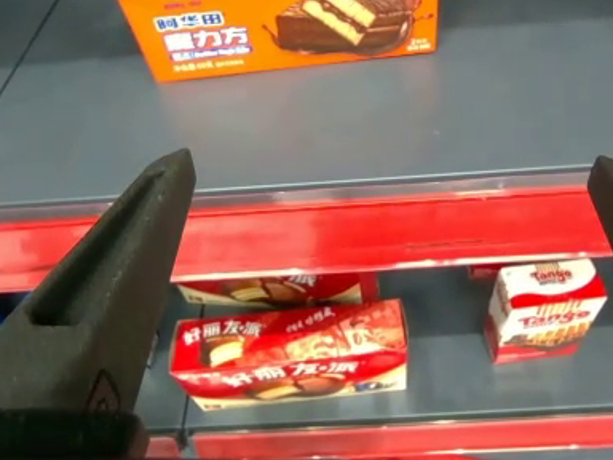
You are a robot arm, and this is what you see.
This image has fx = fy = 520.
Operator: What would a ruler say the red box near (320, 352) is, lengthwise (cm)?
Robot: 23.9cm
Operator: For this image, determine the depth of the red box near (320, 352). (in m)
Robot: 0.525m
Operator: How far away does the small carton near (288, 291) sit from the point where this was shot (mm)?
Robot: 628mm
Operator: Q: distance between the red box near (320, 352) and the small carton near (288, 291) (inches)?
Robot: 4.7in
